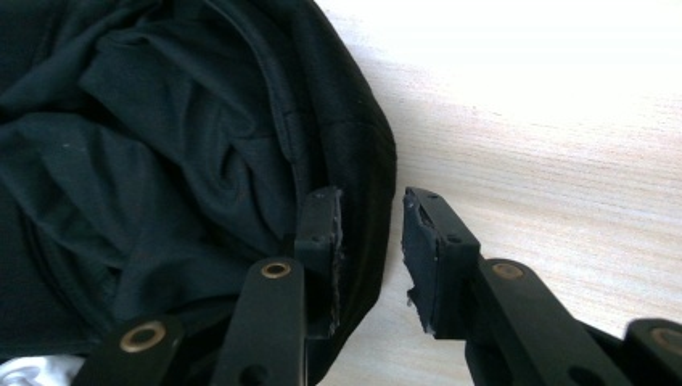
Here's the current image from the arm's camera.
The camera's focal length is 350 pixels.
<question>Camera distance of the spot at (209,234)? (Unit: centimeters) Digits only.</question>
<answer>17.7</answer>
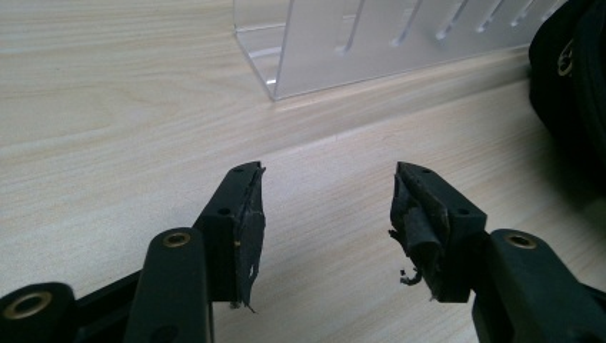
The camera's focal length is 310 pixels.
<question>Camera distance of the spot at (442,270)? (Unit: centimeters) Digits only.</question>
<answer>7.6</answer>
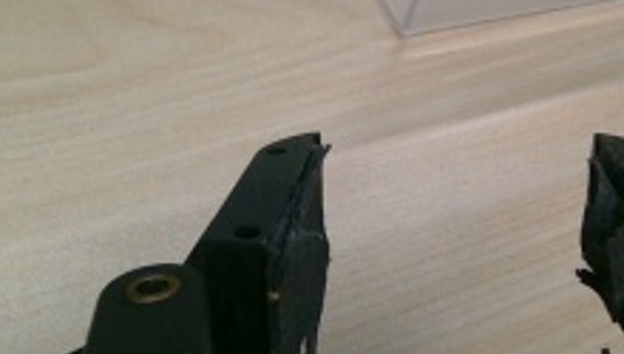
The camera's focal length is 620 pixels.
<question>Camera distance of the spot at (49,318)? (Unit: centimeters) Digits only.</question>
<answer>13.4</answer>
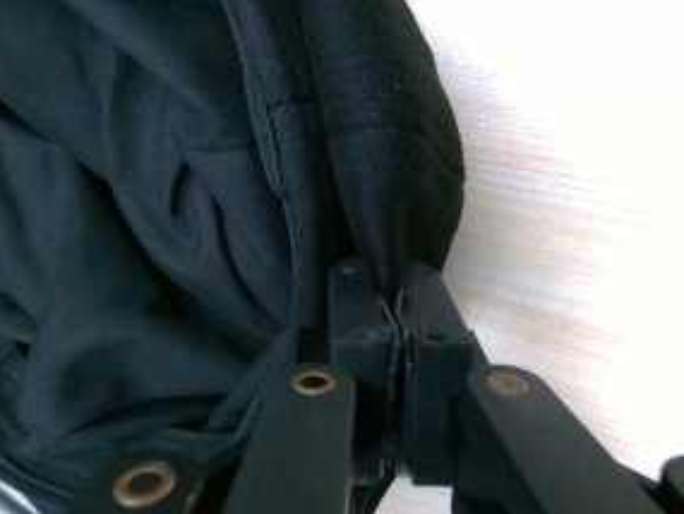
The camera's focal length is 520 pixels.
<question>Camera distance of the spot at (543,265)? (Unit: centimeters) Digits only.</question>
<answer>15.8</answer>
